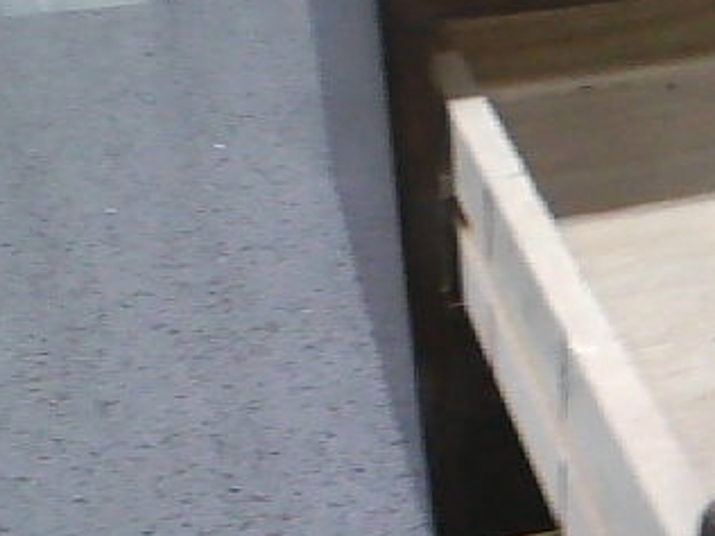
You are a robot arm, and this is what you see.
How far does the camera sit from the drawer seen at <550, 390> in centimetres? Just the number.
22.3
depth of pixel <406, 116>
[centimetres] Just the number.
26.5
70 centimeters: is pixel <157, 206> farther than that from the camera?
Nope.
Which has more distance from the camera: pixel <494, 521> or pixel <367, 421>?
pixel <367, 421>
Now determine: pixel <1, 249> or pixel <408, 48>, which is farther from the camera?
pixel <1, 249>
